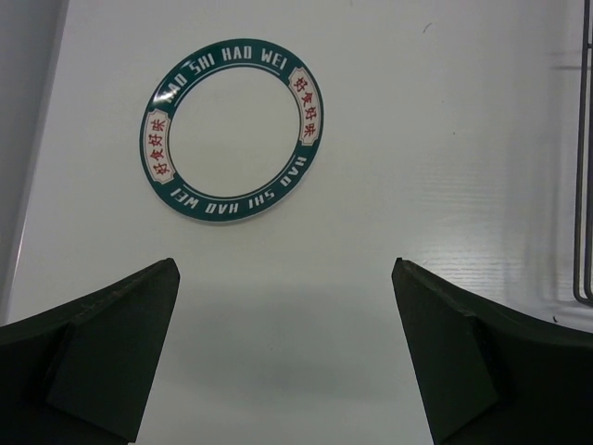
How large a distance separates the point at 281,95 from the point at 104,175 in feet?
0.656

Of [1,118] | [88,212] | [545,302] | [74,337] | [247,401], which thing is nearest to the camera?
[74,337]

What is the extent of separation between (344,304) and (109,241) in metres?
0.236

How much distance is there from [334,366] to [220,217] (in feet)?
0.528

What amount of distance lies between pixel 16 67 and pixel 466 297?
591 mm

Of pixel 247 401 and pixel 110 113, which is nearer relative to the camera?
pixel 247 401

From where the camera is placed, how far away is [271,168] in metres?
0.332

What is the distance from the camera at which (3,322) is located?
36.5 centimetres

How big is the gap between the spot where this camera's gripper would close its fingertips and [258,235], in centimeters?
17.8

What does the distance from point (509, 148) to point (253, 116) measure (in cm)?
22.5

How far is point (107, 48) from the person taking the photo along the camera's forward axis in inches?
15.96

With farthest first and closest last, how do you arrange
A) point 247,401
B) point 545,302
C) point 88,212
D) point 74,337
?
point 88,212 > point 247,401 > point 545,302 > point 74,337

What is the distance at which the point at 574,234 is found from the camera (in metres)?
0.272

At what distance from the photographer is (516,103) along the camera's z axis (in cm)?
29.9

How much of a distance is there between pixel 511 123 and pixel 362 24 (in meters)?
0.164

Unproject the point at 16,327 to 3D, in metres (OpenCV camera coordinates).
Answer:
(-0.065, 0.024, 0.082)

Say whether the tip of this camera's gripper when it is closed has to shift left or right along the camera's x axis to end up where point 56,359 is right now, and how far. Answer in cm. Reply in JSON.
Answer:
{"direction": "left", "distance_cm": 4.5}

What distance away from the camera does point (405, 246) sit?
29.6cm

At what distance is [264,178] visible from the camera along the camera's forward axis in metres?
0.331

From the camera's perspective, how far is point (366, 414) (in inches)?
10.95

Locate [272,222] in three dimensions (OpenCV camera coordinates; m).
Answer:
(-0.024, -0.001, 0.324)

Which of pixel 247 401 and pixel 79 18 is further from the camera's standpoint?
pixel 79 18

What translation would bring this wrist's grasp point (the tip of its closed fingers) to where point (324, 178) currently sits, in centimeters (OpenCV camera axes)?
(2.9, -5.8, 17.2)

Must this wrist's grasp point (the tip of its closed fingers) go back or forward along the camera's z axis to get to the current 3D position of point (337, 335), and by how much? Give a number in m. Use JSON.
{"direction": "forward", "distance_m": 0.145}

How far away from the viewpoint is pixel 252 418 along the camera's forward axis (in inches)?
11.61

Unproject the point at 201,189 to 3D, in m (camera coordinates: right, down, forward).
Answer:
(-0.093, -0.031, 0.343)

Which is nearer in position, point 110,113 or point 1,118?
point 110,113
